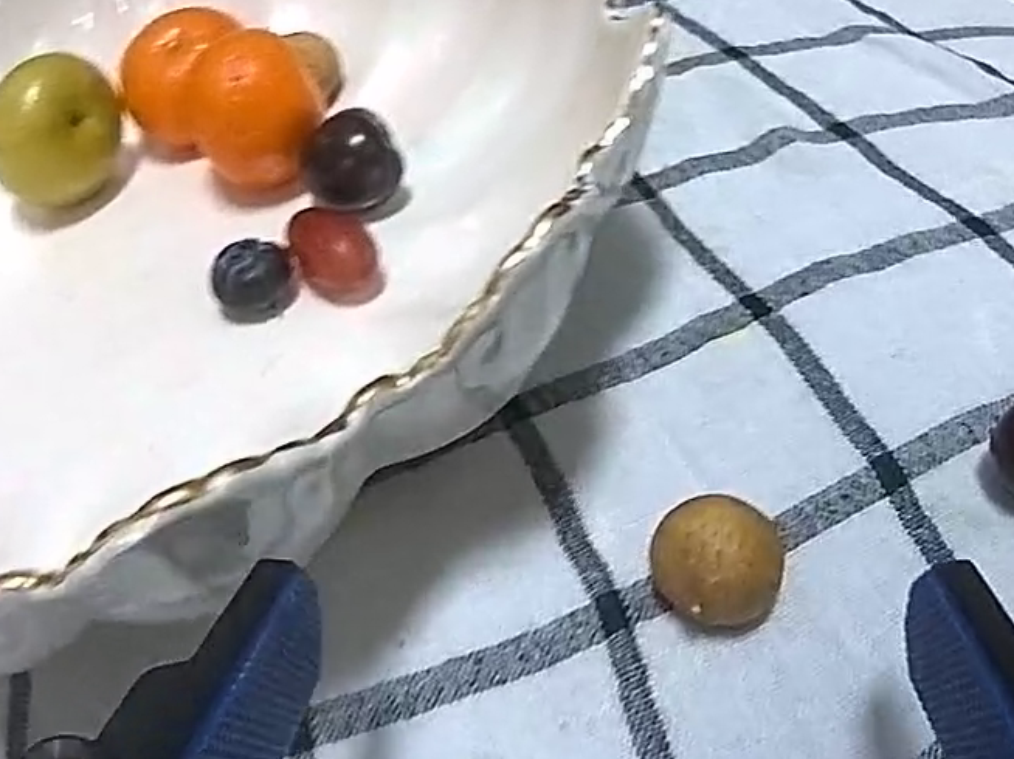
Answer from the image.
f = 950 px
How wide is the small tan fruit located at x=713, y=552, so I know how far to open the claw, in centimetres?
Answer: 2.2 cm
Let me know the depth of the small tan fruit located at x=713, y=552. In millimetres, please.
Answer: 151 mm
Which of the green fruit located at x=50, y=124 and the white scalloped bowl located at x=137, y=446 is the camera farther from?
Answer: the green fruit
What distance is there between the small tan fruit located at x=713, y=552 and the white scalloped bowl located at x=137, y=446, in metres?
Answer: 0.131 m
